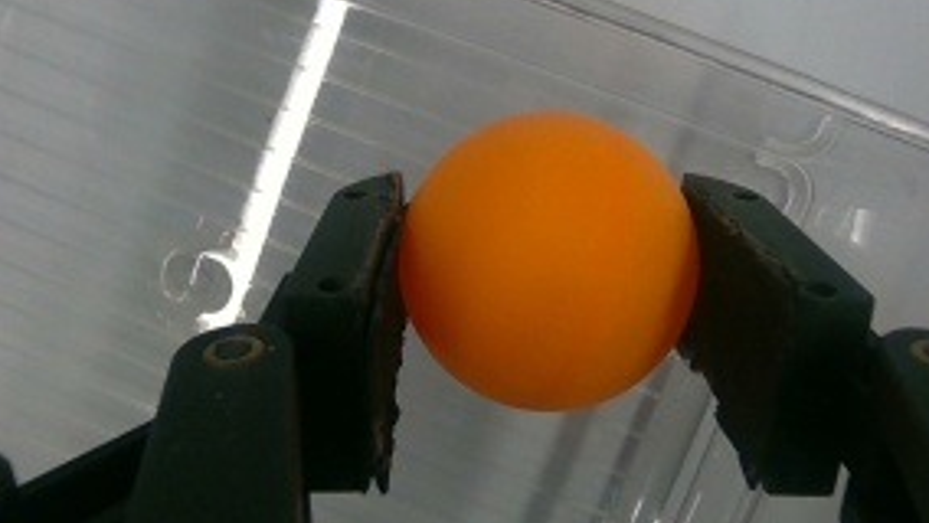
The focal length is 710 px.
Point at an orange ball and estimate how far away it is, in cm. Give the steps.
Position in the image: (551, 243)
Opposite edges: (444, 156), (653, 364)
Span in pixels = √((653 − 444)² + (364 − 156)²) = 295 px
True span ≈ 3.4 cm
Depth = focal length × true span ÷ span in pixels = 710 × 3.4 ÷ 295 = 8.2 cm
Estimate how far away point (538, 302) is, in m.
0.074
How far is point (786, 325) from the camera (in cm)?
6.7
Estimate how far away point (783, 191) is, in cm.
16.4
